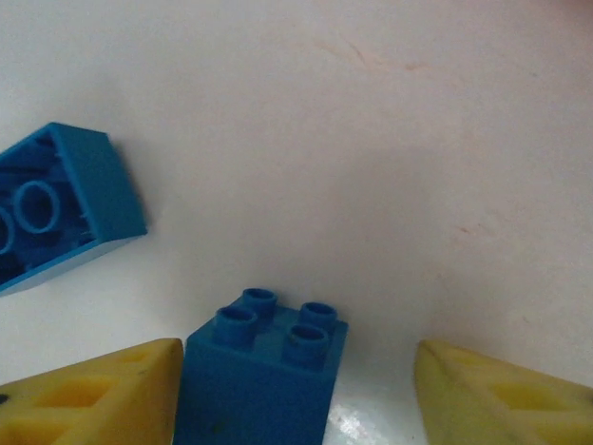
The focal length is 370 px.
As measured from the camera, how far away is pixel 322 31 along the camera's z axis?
0.095 m

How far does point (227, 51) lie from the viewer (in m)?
0.101

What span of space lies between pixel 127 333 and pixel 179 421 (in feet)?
0.158

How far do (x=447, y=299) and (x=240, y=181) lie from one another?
62mm

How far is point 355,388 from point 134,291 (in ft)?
0.234

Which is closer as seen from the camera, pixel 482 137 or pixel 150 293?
pixel 482 137

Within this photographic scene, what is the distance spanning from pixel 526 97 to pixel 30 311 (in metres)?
0.158

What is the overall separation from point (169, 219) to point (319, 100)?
0.178ft

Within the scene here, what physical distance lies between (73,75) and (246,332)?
0.311 feet

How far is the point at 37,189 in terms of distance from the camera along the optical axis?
0.095 meters

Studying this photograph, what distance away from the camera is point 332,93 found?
0.096 meters

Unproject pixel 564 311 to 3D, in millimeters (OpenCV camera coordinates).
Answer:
(64, 21, 89)

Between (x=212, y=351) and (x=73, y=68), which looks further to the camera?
(x=73, y=68)

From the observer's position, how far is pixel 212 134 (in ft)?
0.342

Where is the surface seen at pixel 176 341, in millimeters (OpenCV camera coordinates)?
(-29, 29, 89)

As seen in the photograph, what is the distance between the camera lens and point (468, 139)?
3.55 inches

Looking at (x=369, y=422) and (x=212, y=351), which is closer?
(x=212, y=351)

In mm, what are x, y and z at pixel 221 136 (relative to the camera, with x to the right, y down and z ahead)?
(-21, -24, 104)

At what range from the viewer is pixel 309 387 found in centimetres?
7.2

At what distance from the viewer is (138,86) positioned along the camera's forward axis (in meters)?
0.108

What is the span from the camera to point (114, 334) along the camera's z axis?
0.117m
